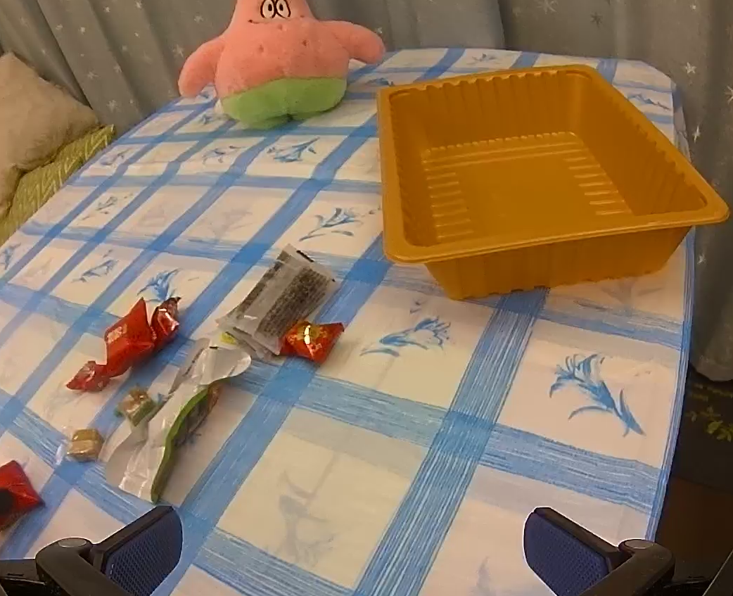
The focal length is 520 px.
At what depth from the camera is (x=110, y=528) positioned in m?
0.27

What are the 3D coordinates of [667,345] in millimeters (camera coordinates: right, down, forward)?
(184, 22, 285)

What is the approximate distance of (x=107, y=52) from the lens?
1.18 metres

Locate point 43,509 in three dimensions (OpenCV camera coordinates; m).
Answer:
(-0.222, 0.136, 0.289)

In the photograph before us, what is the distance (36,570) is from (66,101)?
159.0 centimetres

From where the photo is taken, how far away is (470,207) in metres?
0.43

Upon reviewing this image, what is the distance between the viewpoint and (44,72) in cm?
128.2

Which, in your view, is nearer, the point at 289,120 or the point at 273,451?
the point at 273,451

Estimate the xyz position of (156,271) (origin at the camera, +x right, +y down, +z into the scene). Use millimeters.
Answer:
(-196, -30, 469)

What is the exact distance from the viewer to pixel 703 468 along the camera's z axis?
3.034ft

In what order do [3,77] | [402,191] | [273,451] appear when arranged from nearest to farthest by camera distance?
[273,451]
[402,191]
[3,77]

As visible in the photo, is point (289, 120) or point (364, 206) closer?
point (364, 206)

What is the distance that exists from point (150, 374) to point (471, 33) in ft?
2.29

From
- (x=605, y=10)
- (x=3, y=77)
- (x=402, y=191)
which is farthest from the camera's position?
(x=3, y=77)

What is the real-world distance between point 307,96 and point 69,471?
494 millimetres

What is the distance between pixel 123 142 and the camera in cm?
79.1

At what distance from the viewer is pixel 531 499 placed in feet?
0.77

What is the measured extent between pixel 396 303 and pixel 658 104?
44.2cm

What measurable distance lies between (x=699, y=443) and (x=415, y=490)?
3.386 ft

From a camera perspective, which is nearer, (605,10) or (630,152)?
(630,152)

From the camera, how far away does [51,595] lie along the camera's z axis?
2.53 inches

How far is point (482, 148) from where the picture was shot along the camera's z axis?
49.4 centimetres

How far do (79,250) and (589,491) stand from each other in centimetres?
57.0
